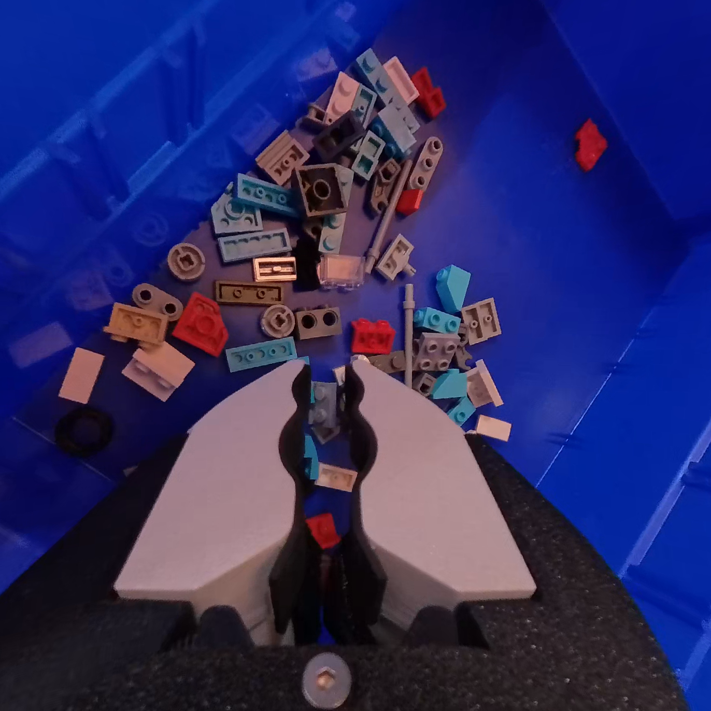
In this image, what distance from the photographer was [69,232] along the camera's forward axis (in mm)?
81

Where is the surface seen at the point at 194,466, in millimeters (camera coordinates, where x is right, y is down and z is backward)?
(-34, 23, -83)

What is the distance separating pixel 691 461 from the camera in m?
0.16

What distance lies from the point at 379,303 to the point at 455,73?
0.10 metres

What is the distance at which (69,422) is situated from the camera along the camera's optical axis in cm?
12.1

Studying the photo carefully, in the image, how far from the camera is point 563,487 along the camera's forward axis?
0.19m

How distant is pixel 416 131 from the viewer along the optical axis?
175 millimetres

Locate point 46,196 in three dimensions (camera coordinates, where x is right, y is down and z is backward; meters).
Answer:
(-0.051, -0.025, -0.069)

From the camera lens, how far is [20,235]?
2.73 inches

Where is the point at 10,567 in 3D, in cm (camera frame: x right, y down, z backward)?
(-7.2, 4.4, -7.9)

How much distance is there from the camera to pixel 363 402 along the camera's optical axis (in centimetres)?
10.5

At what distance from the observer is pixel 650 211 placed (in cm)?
22.8

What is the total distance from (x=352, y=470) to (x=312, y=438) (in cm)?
2.0

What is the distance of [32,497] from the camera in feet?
0.31
